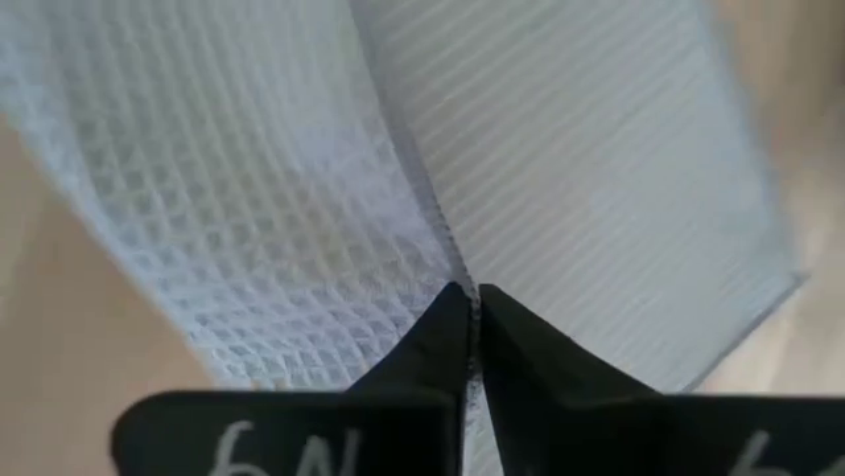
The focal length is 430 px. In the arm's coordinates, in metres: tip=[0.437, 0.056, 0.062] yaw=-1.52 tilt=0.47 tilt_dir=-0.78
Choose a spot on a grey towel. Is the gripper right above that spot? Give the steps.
Grey towel: at (442, 265)
Spot straight below the gripper: (393, 277)
Offset right in the image ≈ 0.021 m
Offset up in the image ≈ 0.004 m
Image right, in the arm's axes = (cos(yaw), sin(yaw)) = (cos(-1.52), sin(-1.52)) = (0.051, -0.999)
Image up, in the arm's axes = (-sin(yaw), cos(yaw)) = (0.999, 0.051)
Move = offset right × image right + offset up × image up = 0.021 × (0.051, -0.999) + 0.004 × (0.999, 0.051) = (0.005, -0.021) m
Target = tip + move = (0.437, 0.056) + (0.005, -0.021) = (0.442, 0.035) m
Length of the move = √(0.005² + (-0.021)²) = 0.022 m
Lined up (within 0.02 m)? 0.022 ≥ 0.02, so no
